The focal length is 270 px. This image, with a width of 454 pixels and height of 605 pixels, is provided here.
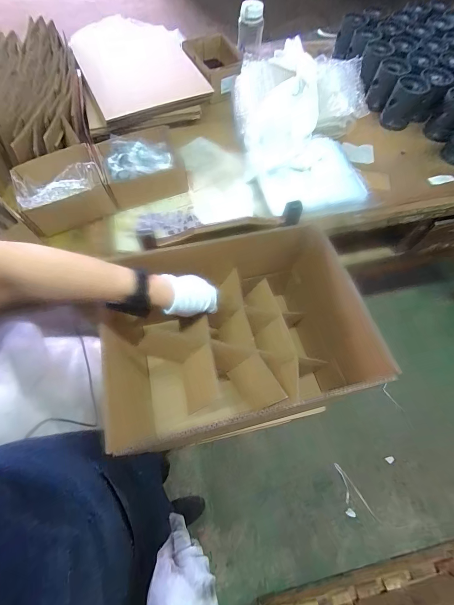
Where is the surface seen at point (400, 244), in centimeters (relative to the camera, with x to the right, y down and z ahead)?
(58.7, -19.8, 92.3)

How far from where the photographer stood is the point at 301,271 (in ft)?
2.385

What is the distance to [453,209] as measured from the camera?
77.3 centimetres

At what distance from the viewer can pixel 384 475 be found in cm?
130.6

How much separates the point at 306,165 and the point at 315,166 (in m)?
0.028

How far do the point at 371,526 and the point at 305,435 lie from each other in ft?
1.453

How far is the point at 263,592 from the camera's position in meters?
1.098

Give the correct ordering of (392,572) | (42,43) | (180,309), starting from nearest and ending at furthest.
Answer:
(180,309), (42,43), (392,572)

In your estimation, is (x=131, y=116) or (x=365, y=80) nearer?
(x=131, y=116)

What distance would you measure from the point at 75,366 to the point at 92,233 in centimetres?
72.0

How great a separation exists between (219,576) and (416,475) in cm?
98.9

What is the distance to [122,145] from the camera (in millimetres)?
720

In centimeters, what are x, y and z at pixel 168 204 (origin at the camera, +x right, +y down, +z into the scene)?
(-15.9, -26.9, 74.5)

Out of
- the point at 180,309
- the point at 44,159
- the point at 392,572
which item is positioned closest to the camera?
the point at 180,309

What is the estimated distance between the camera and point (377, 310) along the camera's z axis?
1.463 metres

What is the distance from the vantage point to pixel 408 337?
1368mm

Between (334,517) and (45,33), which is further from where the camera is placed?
(334,517)

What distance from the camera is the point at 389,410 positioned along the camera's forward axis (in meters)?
1.335

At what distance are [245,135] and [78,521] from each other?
93.7 centimetres

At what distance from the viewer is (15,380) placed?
1131 millimetres

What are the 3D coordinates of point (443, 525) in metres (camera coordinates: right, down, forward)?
(1.033, 1.067, 1.301)

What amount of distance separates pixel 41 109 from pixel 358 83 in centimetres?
90.6

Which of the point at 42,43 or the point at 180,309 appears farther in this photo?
the point at 42,43
